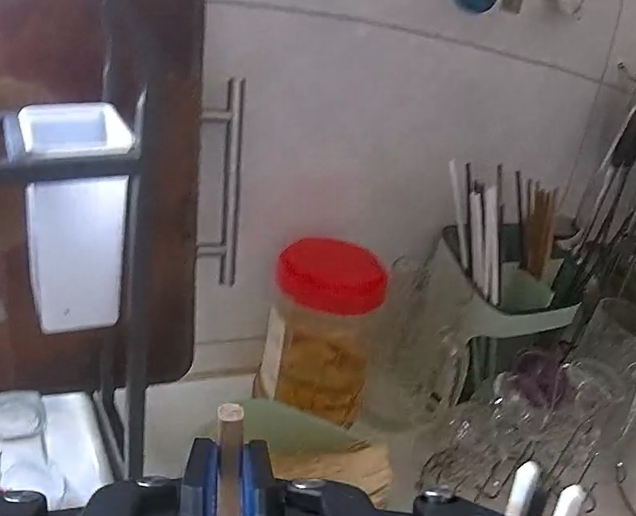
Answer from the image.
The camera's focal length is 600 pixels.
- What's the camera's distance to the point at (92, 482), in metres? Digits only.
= 0.424
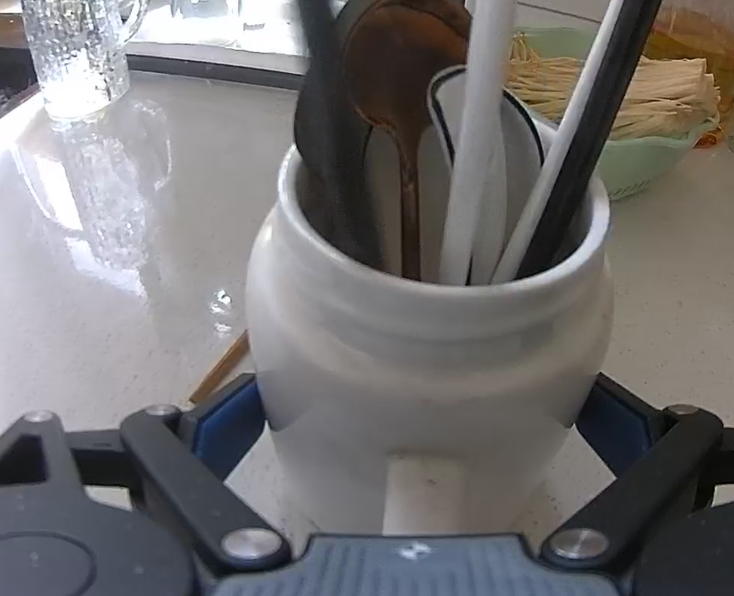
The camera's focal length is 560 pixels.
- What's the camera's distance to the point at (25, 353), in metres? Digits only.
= 0.238
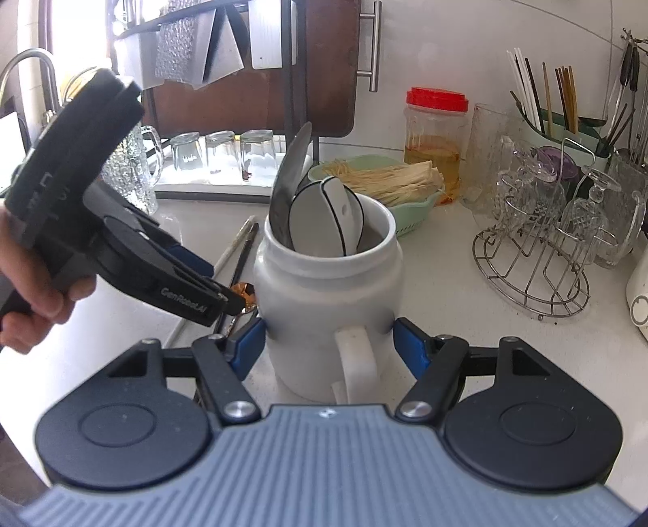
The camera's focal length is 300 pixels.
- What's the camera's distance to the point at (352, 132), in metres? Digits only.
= 0.498
